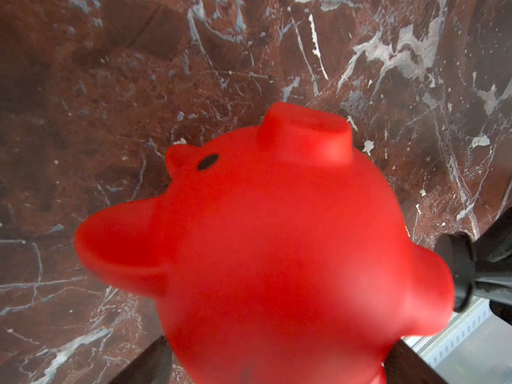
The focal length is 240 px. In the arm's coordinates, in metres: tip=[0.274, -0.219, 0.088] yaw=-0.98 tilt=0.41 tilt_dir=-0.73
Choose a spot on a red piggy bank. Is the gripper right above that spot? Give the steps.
Red piggy bank: pixel (283, 271)
Where the gripper would land: (276, 350)
Error right in the picture ≈ -0.004 m
Error up in the picture ≈ 0.045 m
Picture right, in the arm's axes = (cos(yaw), sin(yaw)) = (cos(-0.98), sin(-0.98)) = (0.557, -0.830)
Picture up, in the arm's axes = (-sin(yaw), cos(yaw)) = (0.830, 0.557)
Move = error right × picture right + error up × picture up = -0.004 × (0.557, -0.830) + 0.045 × (0.830, 0.557) = (0.035, 0.028) m
Target = tip + move = (0.274, -0.219) + (0.035, 0.028) = (0.309, -0.191) m
Length of the move = √(0.035² + 0.028²) = 0.045 m
Lined up (within 0.02 m)? 0.045 ≥ 0.02, so no
